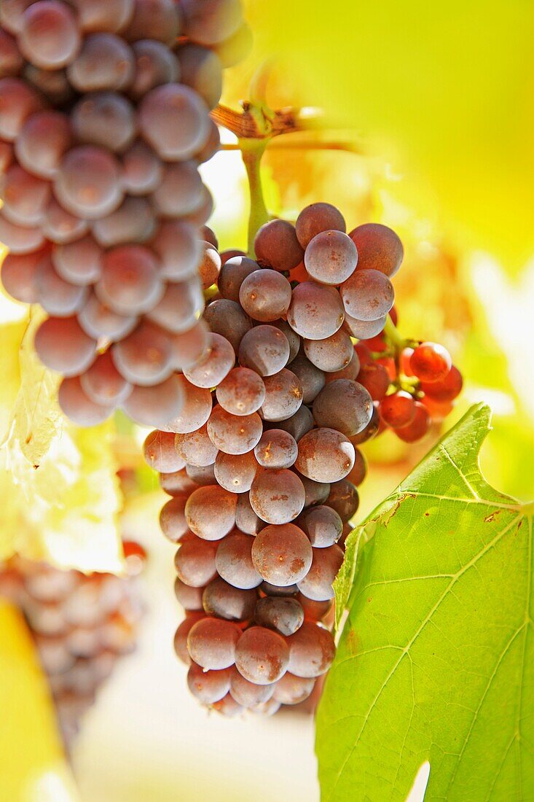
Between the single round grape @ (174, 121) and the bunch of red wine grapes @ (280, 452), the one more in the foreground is the single round grape.
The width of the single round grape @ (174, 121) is 1.5 cm.
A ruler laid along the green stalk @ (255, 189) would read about 3.3 cm.
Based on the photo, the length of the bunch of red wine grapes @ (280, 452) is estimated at 13.4 cm.
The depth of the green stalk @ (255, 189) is 28.0 cm.
